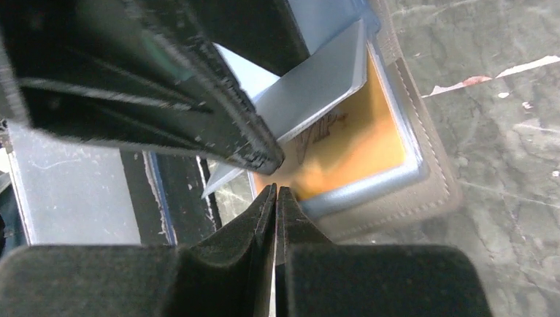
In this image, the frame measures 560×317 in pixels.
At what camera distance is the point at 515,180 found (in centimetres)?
12.8

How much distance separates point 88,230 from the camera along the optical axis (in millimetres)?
407

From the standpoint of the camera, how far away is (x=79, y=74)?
0.287 feet

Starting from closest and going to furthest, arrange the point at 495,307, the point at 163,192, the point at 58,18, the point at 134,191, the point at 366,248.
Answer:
1. the point at 366,248
2. the point at 58,18
3. the point at 495,307
4. the point at 163,192
5. the point at 134,191

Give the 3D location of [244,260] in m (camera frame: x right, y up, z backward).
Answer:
(-0.007, -0.020, -0.063)

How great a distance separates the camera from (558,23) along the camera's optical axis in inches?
4.40

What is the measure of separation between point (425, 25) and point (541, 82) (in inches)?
2.02

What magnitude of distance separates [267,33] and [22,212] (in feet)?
2.201

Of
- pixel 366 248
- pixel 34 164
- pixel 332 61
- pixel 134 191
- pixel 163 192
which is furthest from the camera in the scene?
pixel 34 164

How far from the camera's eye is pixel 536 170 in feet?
0.404

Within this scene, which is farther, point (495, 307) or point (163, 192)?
point (163, 192)

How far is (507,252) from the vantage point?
0.134m

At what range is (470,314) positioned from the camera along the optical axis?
29 millimetres

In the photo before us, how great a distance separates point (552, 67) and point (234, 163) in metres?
0.125

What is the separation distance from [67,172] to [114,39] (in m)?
0.414

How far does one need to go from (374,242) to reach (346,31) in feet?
0.358

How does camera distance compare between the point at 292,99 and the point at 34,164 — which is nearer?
the point at 292,99

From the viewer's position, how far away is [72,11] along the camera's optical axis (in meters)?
0.080

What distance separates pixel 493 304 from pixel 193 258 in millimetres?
159

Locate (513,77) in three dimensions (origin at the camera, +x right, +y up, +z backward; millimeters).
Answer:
(94, 33, -123)

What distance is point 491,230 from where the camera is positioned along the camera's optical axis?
136 mm

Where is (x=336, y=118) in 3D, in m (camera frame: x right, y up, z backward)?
(0.023, 0.016, -0.126)
